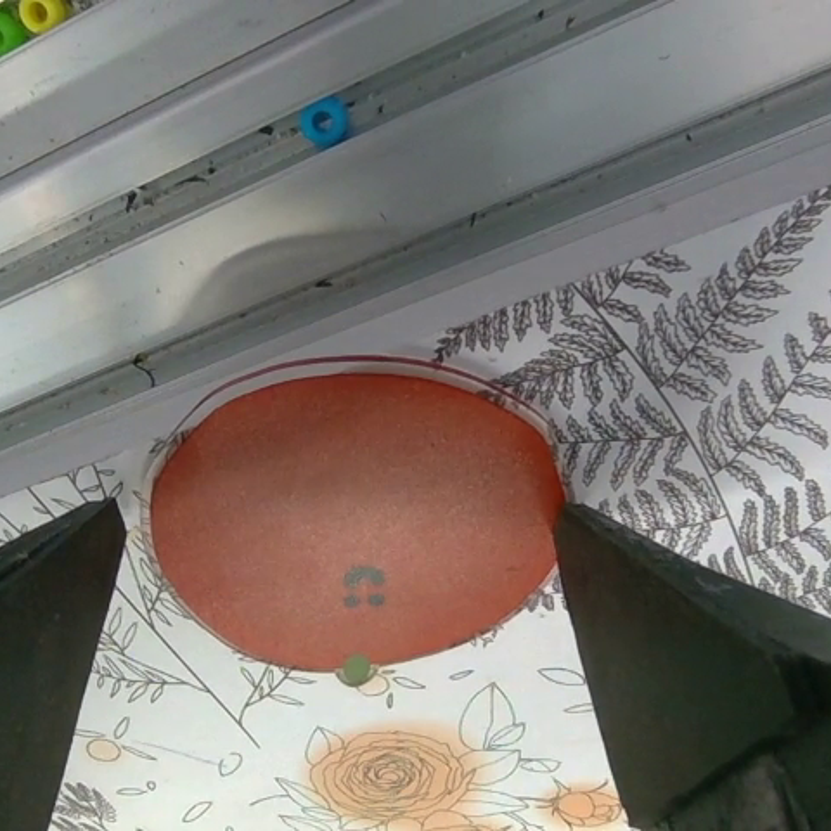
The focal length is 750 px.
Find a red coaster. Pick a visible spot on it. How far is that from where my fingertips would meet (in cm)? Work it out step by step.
Where the fingertips would meet: pixel (335, 517), depth: about 14.9 cm
Red coaster: pixel (355, 506), depth: about 15.1 cm
Ahead = object depth - fingertip depth = 15.1 - 14.9 = 0.2 cm
Right of the fingertips: about 0.4 cm
Down from the fingertips: about -0.2 cm
Distance = sqrt(ahead^2 + right^2 + down^2) = sqrt(0.2^2 + 0.4^2 + (-0.2)^2) = 0.5 cm
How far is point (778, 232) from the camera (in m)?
0.123
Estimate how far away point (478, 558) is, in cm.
15.7
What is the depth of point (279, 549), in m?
0.157
